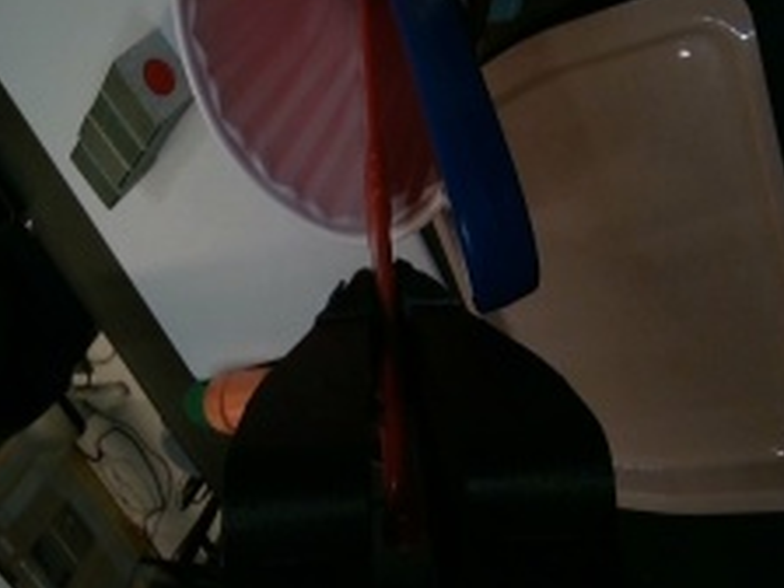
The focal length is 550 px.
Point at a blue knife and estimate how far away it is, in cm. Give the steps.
Pixel: (453, 99)
Opposite edges: (427, 127), (491, 109)
Size in the image = √((491 - 427)² + (127 - 109)²) = 66 px
Physical size ≈ 1.3 cm
Depth = focal length × physical size / size in the image = 550 × 1.3 / 66 = 10.8 cm
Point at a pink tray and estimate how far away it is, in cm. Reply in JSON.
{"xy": [663, 204], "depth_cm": 25.1}
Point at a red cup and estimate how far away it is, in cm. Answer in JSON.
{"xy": [274, 29], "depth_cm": 20.4}
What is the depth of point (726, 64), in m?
0.214
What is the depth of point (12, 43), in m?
0.405
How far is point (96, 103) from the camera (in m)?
0.326
